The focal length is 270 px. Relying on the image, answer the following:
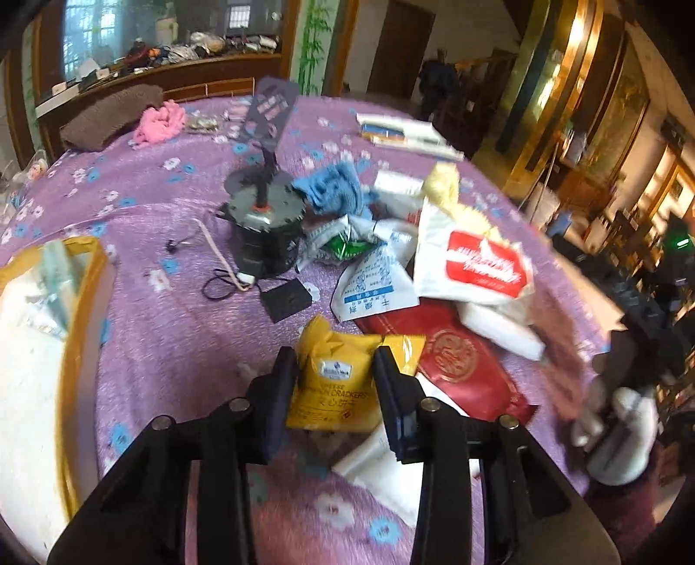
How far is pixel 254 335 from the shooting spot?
0.18 m

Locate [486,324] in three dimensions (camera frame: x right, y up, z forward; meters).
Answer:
(0.113, -0.028, 0.174)

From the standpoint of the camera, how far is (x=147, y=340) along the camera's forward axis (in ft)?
0.51

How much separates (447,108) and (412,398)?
3341 millimetres

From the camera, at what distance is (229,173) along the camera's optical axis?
0.976ft

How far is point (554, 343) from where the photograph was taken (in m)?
0.22

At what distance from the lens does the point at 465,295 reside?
0.576 feet

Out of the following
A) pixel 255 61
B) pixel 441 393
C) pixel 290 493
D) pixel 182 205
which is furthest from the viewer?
pixel 255 61

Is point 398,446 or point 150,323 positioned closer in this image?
point 398,446

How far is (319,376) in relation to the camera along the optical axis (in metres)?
0.11

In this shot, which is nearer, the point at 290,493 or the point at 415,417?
the point at 415,417

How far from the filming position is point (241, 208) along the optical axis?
7.08 inches

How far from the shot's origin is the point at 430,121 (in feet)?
8.37

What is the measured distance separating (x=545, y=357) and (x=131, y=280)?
39.7cm

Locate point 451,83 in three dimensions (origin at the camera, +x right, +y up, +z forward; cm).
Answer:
(129.6, 222.4, 210.9)

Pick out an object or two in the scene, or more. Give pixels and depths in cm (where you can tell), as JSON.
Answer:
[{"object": "red pouch", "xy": [461, 365], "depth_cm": 16.5}, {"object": "yellow towel", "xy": [443, 183], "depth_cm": 19.2}, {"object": "yellow cracker packet", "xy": [335, 383], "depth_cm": 10.9}, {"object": "pink cloth", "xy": [159, 120], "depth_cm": 34.5}, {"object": "blue cloth", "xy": [335, 187], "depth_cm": 19.0}, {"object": "brown cloth", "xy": [109, 115]}]

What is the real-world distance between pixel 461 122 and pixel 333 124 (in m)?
2.84

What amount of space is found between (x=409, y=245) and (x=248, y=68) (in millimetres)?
1123
